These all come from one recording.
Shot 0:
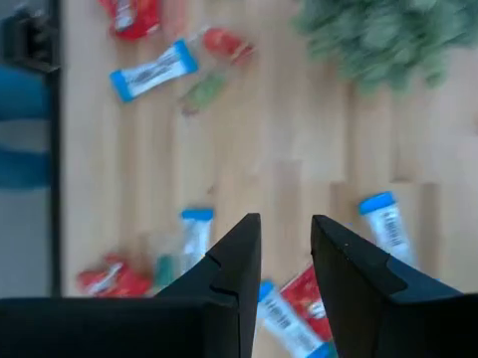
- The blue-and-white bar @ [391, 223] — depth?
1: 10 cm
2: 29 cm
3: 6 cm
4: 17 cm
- 2
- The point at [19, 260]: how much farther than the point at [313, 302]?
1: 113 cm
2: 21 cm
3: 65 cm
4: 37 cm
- 1
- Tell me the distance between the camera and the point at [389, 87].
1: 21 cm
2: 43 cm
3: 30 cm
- 3
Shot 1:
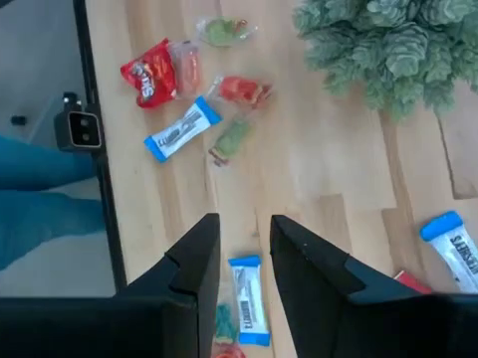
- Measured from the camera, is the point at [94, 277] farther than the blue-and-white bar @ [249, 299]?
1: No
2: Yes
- 2
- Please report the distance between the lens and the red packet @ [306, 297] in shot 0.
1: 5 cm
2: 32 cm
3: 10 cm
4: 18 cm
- 2
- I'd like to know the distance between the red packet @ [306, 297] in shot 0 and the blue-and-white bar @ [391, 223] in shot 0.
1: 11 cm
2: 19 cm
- 1
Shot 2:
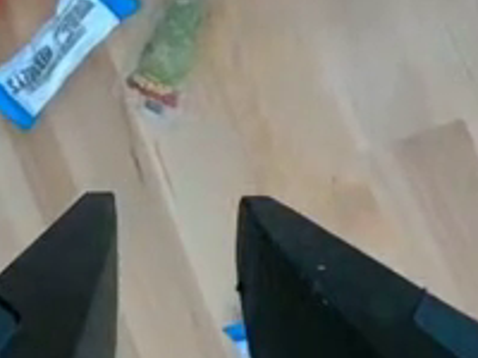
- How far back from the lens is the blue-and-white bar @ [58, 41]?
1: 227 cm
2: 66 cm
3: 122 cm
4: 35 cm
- 4
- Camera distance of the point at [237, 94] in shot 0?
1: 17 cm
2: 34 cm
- 2
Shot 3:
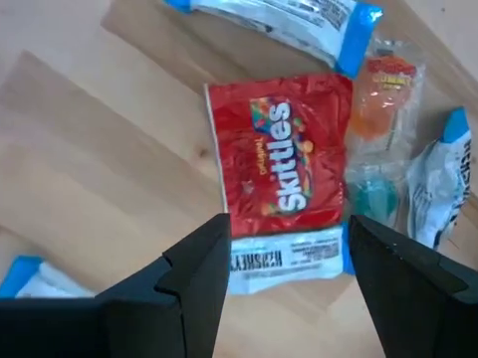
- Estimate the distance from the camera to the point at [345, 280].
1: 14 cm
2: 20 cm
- 2
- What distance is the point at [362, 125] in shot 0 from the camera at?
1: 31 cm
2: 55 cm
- 1
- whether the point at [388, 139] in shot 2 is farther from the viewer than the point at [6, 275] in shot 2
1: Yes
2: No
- 1
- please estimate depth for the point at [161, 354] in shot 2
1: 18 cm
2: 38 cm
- 2
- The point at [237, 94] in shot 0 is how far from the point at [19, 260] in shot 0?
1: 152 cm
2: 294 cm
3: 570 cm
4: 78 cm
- 1
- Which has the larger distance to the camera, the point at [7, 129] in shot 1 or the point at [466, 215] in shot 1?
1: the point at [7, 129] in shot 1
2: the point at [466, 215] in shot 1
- 1
